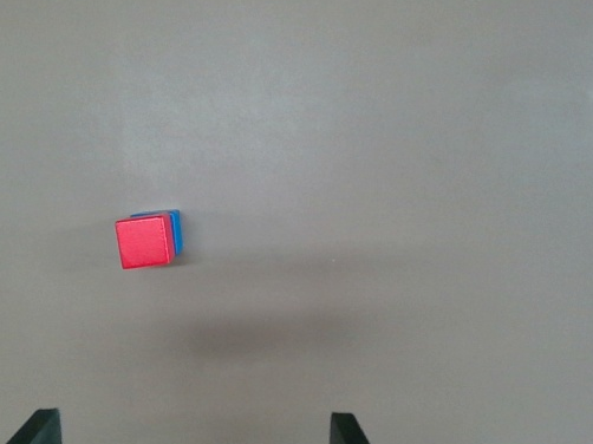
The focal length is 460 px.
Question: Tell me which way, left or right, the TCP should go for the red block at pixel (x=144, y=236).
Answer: left

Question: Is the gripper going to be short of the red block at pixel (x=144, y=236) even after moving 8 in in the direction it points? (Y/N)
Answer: Y

